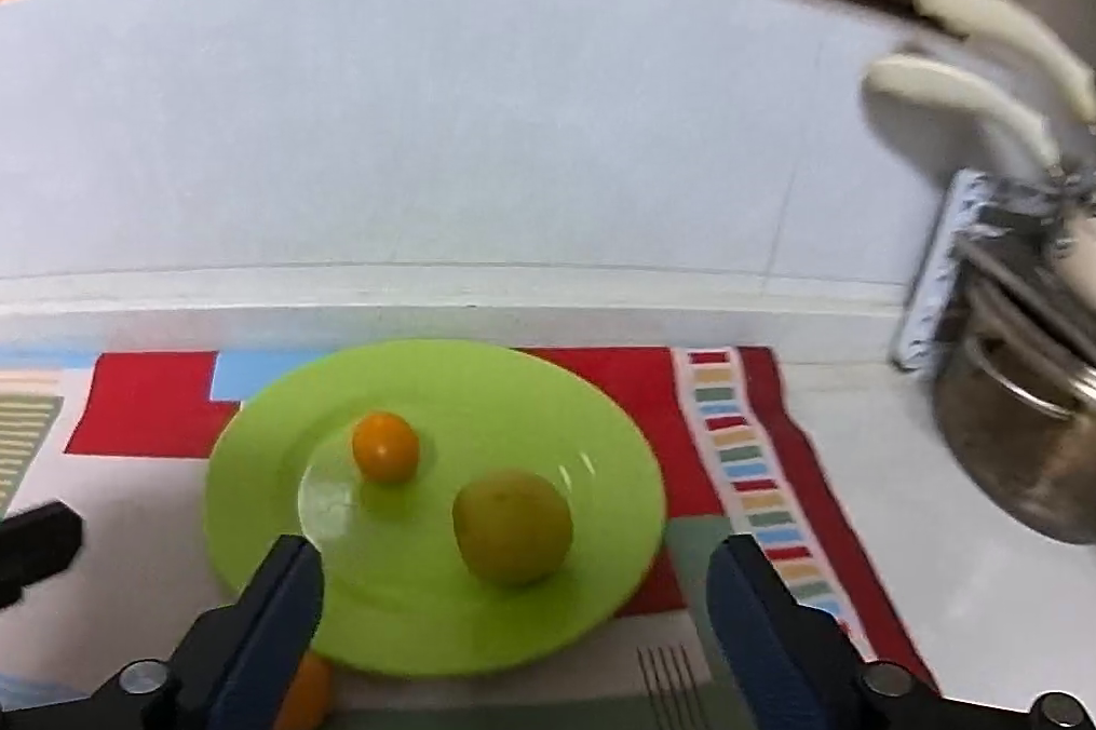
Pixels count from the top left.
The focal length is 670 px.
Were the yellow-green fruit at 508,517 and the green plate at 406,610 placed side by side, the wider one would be the green plate.
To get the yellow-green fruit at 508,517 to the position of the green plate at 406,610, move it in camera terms 42 millimetres to the left, 41 millimetres down and 1 millimetre forward.
